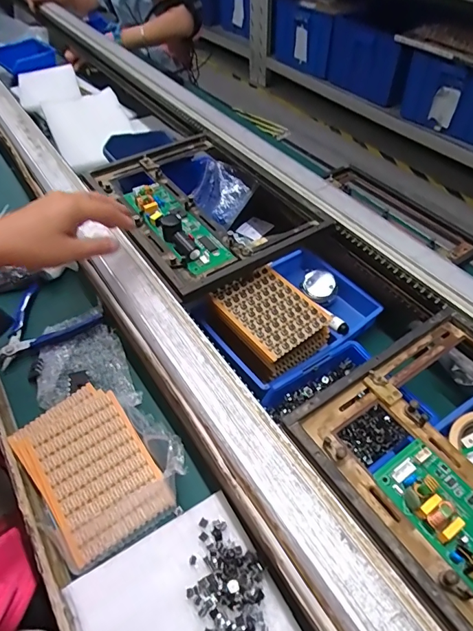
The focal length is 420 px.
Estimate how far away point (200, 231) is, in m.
0.537
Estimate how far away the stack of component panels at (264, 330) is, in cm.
47.8
